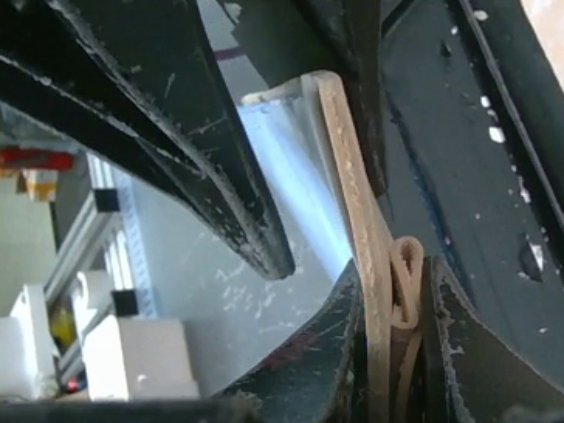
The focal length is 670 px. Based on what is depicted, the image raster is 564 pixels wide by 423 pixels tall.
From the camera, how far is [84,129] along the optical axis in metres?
0.159

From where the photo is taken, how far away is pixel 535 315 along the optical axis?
11.90 inches

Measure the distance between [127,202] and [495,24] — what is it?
0.525 m

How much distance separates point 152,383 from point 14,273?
4.401 meters

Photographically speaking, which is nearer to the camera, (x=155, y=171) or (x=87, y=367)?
(x=155, y=171)

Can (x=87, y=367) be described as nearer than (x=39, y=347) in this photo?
Yes

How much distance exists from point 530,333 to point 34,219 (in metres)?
4.579

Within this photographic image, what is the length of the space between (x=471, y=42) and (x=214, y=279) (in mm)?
330

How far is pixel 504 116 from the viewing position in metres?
0.316

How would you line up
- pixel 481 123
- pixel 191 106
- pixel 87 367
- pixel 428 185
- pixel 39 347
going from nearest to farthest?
pixel 191 106, pixel 481 123, pixel 428 185, pixel 87 367, pixel 39 347

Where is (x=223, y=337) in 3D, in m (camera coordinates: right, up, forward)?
(-0.044, -0.102, 0.575)

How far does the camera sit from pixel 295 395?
78mm

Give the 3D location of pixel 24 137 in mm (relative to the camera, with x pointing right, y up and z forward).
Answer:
(-1315, 398, 3828)

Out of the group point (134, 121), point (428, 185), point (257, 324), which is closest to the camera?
point (134, 121)

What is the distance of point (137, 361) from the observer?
607mm

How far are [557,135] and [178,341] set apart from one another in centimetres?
43.0

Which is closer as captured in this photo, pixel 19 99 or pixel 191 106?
pixel 191 106

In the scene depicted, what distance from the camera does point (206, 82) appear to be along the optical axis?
0.122m

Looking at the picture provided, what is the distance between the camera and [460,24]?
338mm

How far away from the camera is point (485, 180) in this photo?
1.070 feet

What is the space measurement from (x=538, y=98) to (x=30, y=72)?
23.4 cm

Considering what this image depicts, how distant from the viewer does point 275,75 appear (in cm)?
16.8

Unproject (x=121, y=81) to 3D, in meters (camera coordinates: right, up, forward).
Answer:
(-0.025, 0.021, 0.113)
